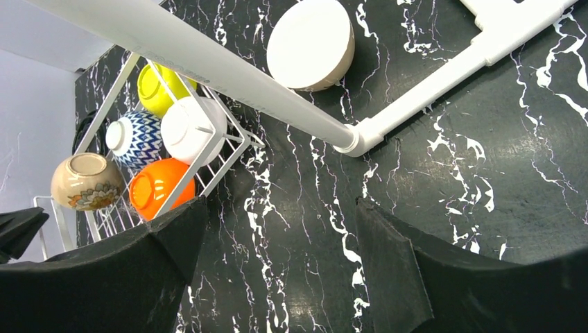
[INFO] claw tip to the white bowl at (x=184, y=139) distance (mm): 316
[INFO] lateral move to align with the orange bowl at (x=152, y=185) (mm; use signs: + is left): 199
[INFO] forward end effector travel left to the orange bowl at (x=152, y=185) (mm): 185
